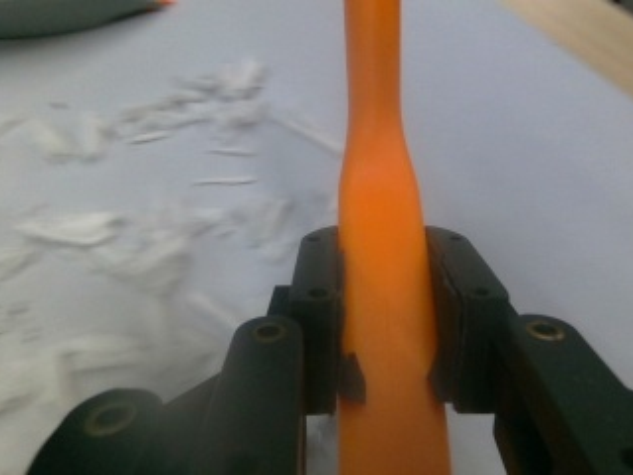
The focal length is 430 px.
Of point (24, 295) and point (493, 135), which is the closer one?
point (24, 295)

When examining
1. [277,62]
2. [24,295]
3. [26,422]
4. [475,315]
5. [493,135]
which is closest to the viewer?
[475,315]

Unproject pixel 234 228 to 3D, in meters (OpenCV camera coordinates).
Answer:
(-0.034, -0.004, 0.182)

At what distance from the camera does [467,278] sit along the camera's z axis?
0.080 m

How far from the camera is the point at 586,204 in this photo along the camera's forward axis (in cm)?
18.8

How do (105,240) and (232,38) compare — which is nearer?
(105,240)

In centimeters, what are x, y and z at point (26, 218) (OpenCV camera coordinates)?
(-12.0, -0.8, 18.5)

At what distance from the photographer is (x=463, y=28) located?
0.243 meters

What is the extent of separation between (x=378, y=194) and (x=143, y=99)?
0.169 metres

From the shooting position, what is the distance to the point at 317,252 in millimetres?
96

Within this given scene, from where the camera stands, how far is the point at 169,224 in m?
0.183

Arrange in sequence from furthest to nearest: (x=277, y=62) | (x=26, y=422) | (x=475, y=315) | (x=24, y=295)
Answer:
(x=277, y=62), (x=24, y=295), (x=26, y=422), (x=475, y=315)

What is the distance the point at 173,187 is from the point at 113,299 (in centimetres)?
5.4

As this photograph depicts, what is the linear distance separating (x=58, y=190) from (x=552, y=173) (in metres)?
0.223

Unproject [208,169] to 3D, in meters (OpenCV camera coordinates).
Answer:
(-0.048, -0.031, 0.197)

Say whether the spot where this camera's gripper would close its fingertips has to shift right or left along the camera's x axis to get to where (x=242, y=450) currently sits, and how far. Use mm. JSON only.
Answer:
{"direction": "left", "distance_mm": 24}

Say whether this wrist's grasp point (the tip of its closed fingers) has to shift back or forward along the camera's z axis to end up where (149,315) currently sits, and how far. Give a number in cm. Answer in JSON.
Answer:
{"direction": "forward", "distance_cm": 5.3}

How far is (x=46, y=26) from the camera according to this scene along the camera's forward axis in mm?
232

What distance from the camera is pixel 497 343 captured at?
71 millimetres

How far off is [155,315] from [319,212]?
0.251 ft

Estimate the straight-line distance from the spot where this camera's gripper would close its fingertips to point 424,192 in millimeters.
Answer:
90

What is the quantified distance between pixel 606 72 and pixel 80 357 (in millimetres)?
322

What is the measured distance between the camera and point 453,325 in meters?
0.077

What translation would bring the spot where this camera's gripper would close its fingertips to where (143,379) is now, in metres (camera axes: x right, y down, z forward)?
(-0.076, 0.043, 0.042)

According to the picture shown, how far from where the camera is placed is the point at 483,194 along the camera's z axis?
0.625 feet

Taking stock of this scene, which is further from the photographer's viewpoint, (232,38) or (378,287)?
(232,38)

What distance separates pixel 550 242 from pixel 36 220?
0.217 metres
